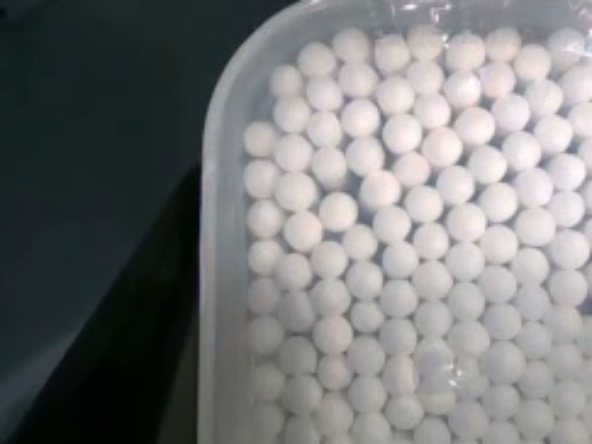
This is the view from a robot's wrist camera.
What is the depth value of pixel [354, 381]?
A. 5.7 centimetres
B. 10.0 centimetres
B.

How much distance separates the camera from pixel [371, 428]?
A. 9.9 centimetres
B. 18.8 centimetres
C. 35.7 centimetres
A.

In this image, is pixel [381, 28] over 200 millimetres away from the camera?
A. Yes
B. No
B.

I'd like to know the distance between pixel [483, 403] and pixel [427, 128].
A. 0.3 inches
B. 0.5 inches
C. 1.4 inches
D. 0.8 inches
C.

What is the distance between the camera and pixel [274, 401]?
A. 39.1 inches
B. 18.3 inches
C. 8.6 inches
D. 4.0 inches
D.

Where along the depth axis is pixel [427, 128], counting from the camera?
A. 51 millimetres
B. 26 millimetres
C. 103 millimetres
C.

